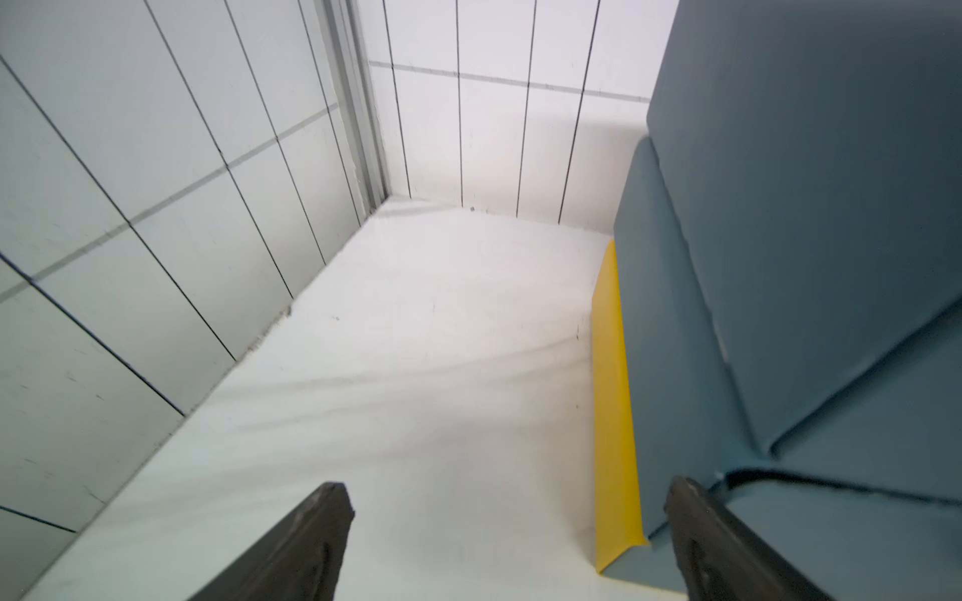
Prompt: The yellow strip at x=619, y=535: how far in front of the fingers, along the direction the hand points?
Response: Roughly 0.030 meters ahead of the tips.

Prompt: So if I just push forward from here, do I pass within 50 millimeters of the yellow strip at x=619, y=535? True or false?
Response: False

